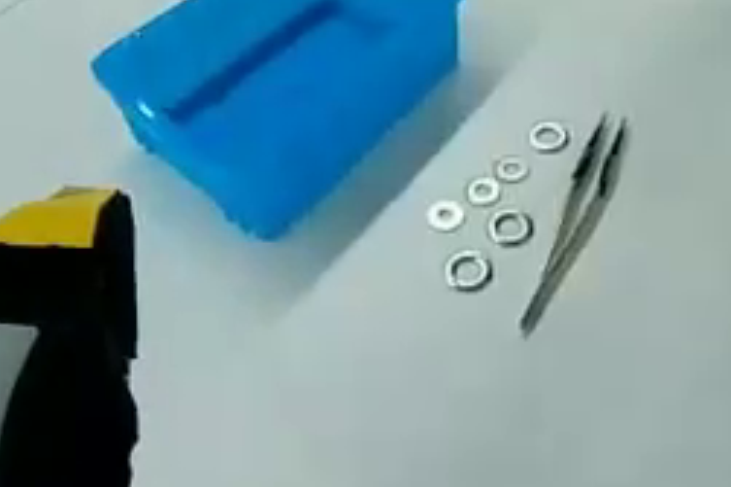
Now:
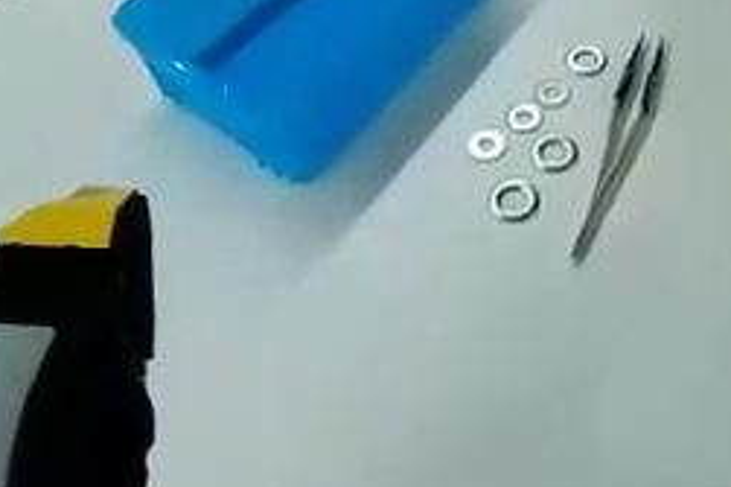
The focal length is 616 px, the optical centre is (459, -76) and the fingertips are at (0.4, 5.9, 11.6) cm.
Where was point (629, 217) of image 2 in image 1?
[582, 291]
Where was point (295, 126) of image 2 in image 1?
[264, 183]
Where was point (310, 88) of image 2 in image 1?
[280, 146]
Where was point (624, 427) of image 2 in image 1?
out of view
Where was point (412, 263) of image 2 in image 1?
[369, 325]
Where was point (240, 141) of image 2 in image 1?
[210, 193]
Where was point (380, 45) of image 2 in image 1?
[347, 111]
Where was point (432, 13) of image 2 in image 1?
[401, 80]
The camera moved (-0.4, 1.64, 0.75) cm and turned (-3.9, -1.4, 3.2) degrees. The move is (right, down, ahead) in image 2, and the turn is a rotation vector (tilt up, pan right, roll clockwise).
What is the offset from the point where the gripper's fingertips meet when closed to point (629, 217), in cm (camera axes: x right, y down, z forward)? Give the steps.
In image 1: (582, 291)
Lens distortion: too large to triangulate
Depth by eye ≈ 20.5 cm
Right of the camera ≈ 6.3 cm
Down from the camera ≈ 10.9 cm
Offset = (right, down, depth) − fingertips = (6.3, 10.9, 20.5) − (0.4, 5.9, 11.6) = (5.9, 5.0, 8.9) cm
If I closed now, would that point be between the fingertips? no
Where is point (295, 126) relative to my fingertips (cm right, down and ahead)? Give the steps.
In image 1: (264, 183)
Lens distortion: too large to triangulate
Depth by eye ≈ 21.9 cm
Right of the camera ≈ -6.2 cm
Down from the camera ≈ 7.7 cm
Offset = (right, down, depth) − fingertips = (-6.2, 7.7, 21.9) − (0.4, 5.9, 11.6) = (-6.6, 1.8, 10.3) cm
If I closed now, would that point be between the fingertips? no
